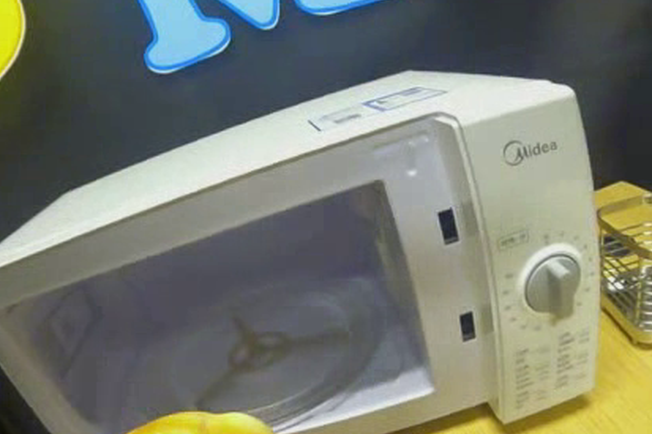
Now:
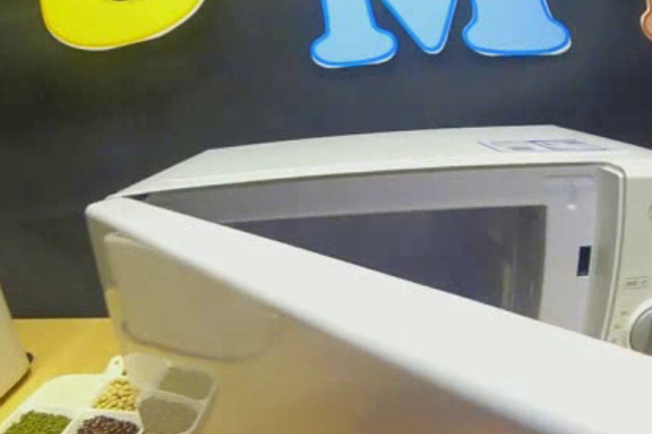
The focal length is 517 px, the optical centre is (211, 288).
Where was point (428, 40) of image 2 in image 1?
[261, 16]
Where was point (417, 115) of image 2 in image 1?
[271, 97]
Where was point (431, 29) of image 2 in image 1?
[261, 3]
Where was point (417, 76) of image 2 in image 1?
[260, 56]
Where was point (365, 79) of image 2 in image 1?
[207, 74]
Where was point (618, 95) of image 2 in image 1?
[477, 19]
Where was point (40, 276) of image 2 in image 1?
out of view
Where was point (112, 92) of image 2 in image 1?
out of view
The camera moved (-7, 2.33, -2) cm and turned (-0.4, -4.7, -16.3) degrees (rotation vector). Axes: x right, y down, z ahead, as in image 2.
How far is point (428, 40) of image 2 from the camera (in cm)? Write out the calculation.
Match in image 1: (261, 16)
Lens distortion: too large to triangulate
Estimated depth ≈ 52.0 cm
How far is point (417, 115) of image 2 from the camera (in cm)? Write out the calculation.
Match in image 1: (271, 97)
Lens distortion: too large to triangulate
Estimated depth ≈ 56.6 cm
